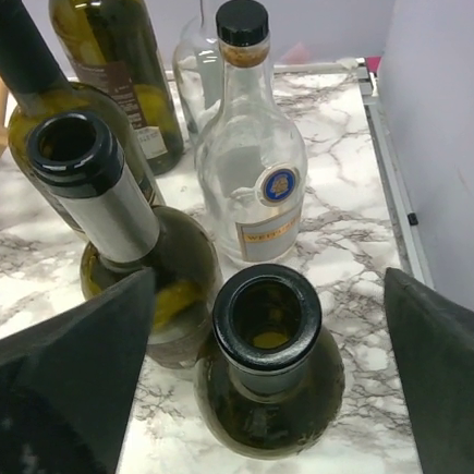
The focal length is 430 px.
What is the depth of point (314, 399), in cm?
18.4
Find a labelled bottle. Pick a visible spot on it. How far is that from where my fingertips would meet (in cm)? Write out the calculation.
Where the fingertips would meet: at (267, 280), depth ≈ 14.9 cm
Labelled bottle: at (251, 153), depth ≈ 29.4 cm
Forward = object depth − fingertip depth = 29.4 − 14.9 = 14.5 cm
Right of the fingertips ≈ -1.7 cm
Down from the fingertips ≈ -6.8 cm
Total distance = √(forward² + right² + down²) = √(14.5² + (-1.7)² + (-6.8)²) = 16.1 cm
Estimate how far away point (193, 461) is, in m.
0.351
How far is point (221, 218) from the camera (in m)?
0.355
